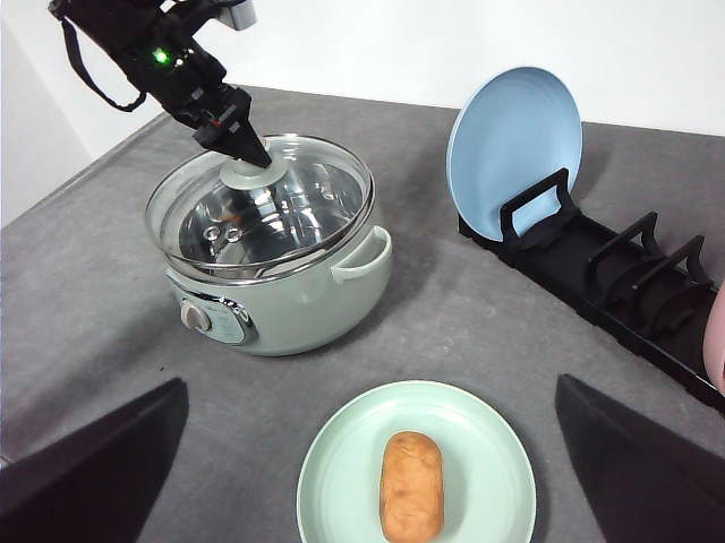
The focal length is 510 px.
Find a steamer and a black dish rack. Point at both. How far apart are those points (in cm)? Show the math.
Steamer: pixel (278, 289), depth ≈ 48.4 cm
Black dish rack: pixel (613, 289), depth ≈ 54.3 cm
Offset across the image ≈ 34.4 cm
Depth offset = 54.3 - 48.4 = 5.9 cm
Distance = √(offset across the image² + depth offset²) = √(34.4² + 5.9²) = 34.9 cm
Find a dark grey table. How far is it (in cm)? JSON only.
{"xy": [475, 327], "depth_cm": 56.9}
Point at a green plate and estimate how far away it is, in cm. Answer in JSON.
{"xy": [487, 464], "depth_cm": 45.3}
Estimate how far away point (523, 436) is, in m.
0.475
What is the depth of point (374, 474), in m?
0.463
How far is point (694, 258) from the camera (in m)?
0.520
